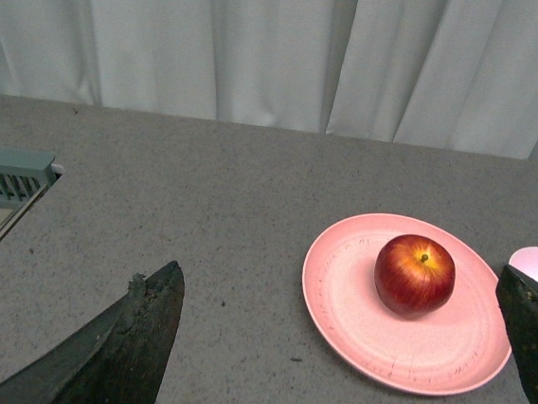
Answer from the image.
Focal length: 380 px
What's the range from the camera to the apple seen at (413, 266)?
365 mm

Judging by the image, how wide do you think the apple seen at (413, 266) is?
78 mm

